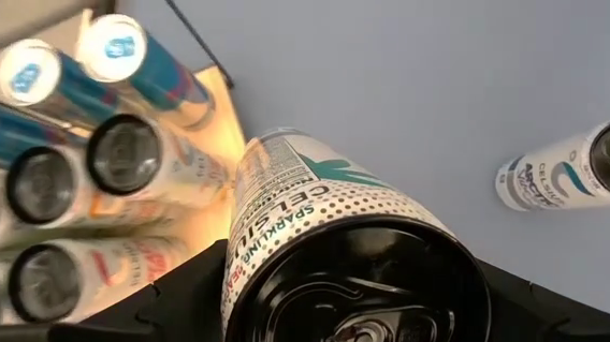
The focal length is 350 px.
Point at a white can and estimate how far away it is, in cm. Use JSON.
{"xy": [146, 162], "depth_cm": 22.5}
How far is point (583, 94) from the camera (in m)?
0.377
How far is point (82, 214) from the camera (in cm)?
23.5
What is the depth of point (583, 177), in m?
0.233
